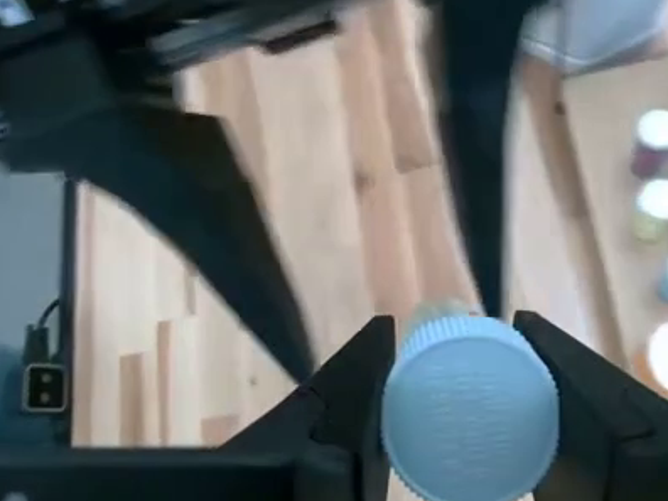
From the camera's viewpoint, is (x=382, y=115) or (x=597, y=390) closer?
(x=597, y=390)

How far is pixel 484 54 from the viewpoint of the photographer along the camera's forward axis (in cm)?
10.6

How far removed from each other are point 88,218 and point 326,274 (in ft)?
0.968

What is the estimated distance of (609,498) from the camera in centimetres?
6.1

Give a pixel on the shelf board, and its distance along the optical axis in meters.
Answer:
(608, 142), 0.409 meters

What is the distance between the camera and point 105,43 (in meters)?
0.116

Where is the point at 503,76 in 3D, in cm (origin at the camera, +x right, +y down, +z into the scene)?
(3.5, -3.6, 10.8)

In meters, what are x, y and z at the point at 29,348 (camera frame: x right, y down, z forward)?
(-0.290, 0.094, 0.559)

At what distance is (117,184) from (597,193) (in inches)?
14.91

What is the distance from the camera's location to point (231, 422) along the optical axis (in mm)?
508

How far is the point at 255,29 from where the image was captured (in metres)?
0.125

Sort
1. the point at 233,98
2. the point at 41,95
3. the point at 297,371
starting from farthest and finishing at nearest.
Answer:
the point at 233,98
the point at 297,371
the point at 41,95

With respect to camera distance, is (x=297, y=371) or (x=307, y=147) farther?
(x=307, y=147)

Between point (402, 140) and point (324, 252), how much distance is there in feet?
0.429

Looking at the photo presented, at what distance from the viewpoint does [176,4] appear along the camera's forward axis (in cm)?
11.5

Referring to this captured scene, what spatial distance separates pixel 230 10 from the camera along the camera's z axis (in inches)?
4.80

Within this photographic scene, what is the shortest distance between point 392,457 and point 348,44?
560 mm

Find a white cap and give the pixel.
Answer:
(469, 409)

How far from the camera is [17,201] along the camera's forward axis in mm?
1889
